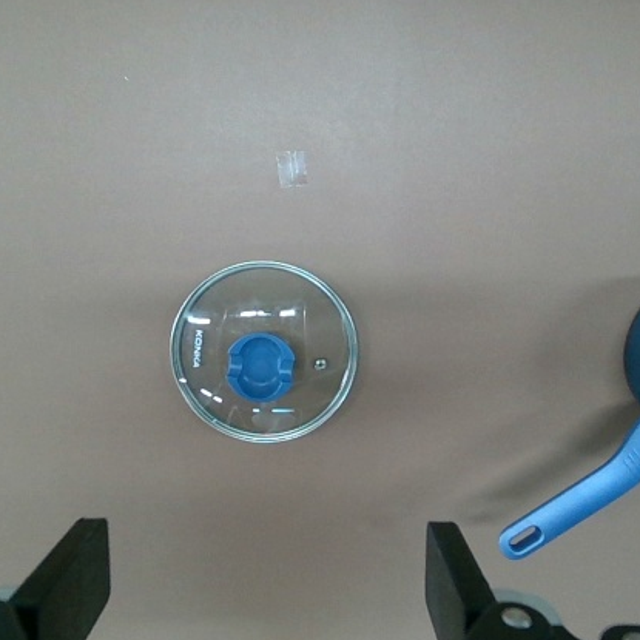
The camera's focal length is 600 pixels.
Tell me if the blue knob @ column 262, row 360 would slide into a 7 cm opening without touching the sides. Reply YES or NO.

YES.

